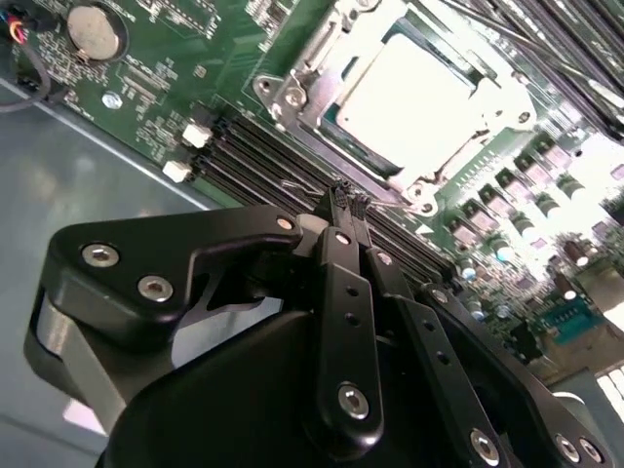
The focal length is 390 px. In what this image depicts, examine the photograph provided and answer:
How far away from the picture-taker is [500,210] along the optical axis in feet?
0.585

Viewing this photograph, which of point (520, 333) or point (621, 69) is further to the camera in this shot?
point (520, 333)

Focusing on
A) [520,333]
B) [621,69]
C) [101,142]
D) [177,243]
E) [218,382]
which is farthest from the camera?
[520,333]

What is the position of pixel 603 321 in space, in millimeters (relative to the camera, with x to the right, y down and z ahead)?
(154, 48, 202)

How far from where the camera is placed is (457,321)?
0.111 metres

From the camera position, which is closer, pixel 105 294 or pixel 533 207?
pixel 105 294

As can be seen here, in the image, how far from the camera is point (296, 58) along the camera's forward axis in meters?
0.156

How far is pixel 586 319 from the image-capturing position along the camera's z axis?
0.206 metres

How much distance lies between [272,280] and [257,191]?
84 mm

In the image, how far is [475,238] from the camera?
19.4cm

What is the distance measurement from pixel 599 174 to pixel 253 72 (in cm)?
15.9

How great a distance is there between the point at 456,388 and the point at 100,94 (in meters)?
0.180

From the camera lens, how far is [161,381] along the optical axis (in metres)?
0.063

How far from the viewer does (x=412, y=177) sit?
0.172 meters

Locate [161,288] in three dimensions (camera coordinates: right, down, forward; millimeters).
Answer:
(-28, 11, 73)

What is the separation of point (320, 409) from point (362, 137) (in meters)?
0.124

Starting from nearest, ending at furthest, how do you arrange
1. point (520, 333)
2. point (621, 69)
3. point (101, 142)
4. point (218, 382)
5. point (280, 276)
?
1. point (218, 382)
2. point (280, 276)
3. point (621, 69)
4. point (101, 142)
5. point (520, 333)

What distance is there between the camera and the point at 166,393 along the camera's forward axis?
6.0 centimetres

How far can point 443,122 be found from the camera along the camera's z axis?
15.7 centimetres

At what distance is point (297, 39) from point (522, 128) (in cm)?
10.0

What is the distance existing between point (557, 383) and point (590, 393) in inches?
0.66

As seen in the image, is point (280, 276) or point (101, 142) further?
point (101, 142)

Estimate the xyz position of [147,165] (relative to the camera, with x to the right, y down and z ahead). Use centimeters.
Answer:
(-7.8, -3.1, 18.4)
